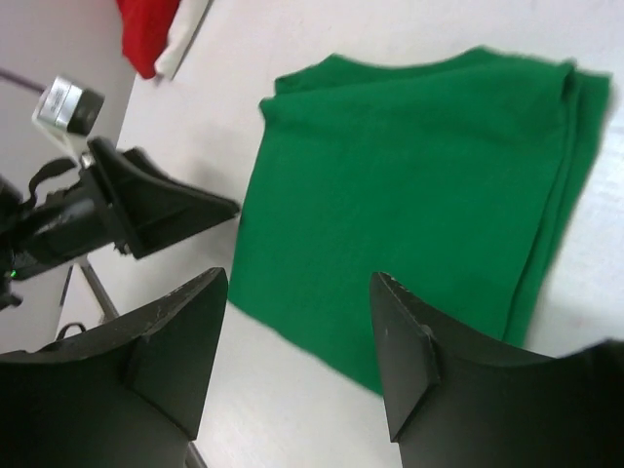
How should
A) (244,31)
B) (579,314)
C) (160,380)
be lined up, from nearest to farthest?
(160,380) < (579,314) < (244,31)

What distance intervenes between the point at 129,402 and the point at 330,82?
0.993 feet

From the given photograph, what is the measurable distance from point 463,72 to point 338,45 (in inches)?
5.19

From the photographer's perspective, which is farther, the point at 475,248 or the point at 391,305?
the point at 475,248

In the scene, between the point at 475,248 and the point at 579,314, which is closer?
the point at 579,314

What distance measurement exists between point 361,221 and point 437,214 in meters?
0.059

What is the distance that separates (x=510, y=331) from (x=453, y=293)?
0.037 metres

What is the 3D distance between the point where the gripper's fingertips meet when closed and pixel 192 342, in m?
0.049

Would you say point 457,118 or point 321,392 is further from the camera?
point 321,392

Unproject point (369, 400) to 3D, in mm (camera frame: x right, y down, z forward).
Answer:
(39, 112, 265)

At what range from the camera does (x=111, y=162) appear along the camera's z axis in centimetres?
29.8

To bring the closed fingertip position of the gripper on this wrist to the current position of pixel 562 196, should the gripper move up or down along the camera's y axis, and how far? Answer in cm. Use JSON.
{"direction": "up", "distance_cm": 3.9}

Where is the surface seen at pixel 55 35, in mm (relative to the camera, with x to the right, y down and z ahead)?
(-395, -314, 580)

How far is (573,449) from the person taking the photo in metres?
0.042

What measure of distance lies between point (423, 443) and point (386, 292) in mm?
47

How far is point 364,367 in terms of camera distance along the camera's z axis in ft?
0.878

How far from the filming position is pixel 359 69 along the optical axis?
0.991ft

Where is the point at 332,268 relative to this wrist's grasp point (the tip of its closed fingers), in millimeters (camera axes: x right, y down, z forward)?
(22, 6, 147)

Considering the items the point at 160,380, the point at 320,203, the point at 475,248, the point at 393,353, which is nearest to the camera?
the point at 160,380

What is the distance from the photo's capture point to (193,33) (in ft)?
1.667

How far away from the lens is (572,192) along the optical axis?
19.5 centimetres

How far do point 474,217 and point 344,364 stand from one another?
0.138 metres

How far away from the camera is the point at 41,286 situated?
74.0 cm

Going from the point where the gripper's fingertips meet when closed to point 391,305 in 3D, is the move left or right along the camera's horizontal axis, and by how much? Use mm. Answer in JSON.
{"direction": "right", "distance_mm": 29}

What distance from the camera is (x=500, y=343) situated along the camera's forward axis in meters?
0.080

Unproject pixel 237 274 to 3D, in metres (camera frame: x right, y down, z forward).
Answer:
(-0.073, 0.034, 0.375)

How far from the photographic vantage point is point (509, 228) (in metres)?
0.215
